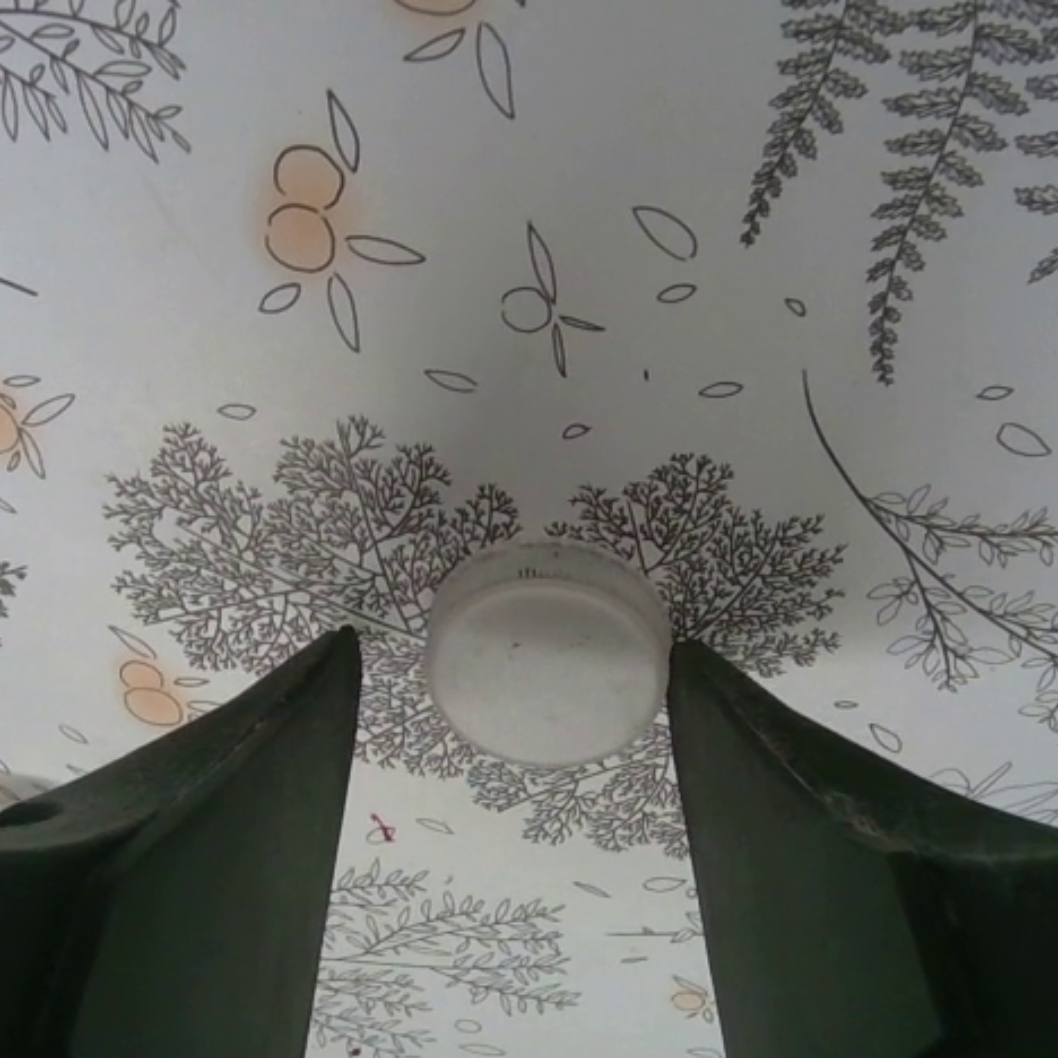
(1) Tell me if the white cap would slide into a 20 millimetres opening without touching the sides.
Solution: Nope
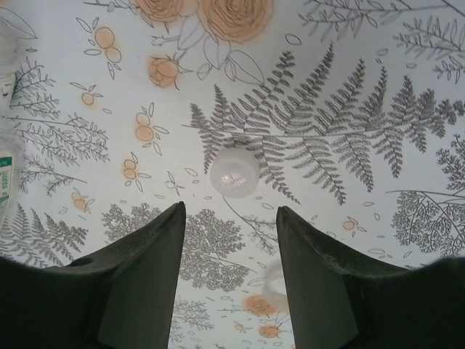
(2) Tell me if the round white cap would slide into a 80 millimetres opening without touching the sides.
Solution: Yep
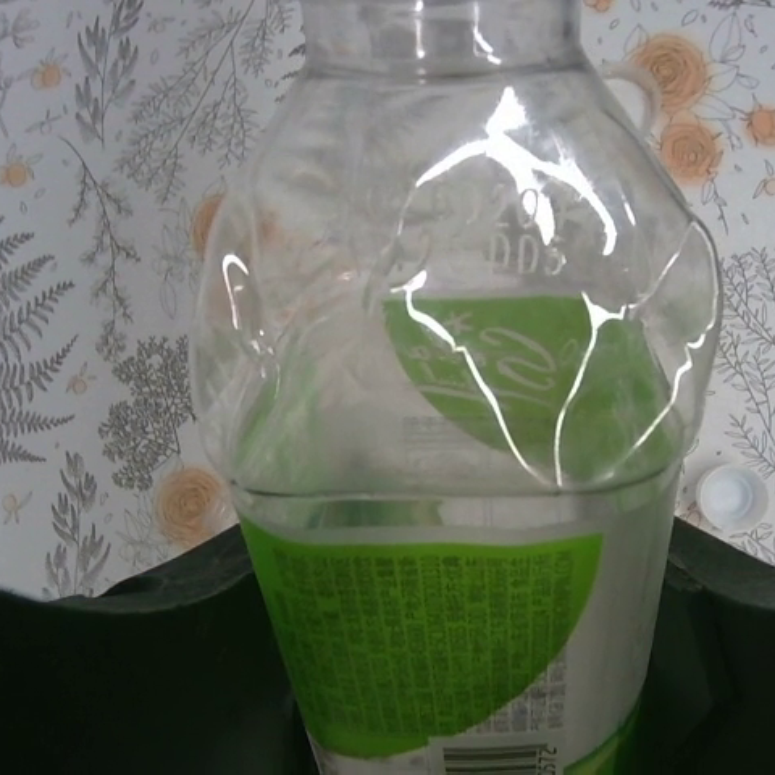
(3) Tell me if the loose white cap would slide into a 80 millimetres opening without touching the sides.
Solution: Yep
